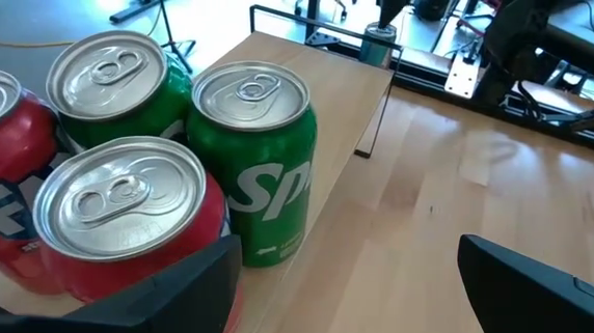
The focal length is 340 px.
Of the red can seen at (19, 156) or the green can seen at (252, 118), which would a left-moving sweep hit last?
the red can
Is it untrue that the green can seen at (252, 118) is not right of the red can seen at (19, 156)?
yes
